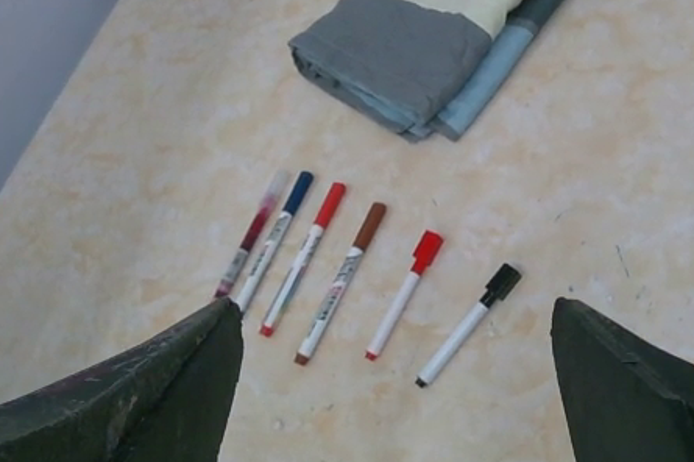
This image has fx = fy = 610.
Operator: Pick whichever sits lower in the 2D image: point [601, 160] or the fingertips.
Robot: the fingertips
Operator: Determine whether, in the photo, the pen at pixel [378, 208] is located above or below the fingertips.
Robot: above
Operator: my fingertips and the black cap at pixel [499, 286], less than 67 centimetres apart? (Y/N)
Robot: Y
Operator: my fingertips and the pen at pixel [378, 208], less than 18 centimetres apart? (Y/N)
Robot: N
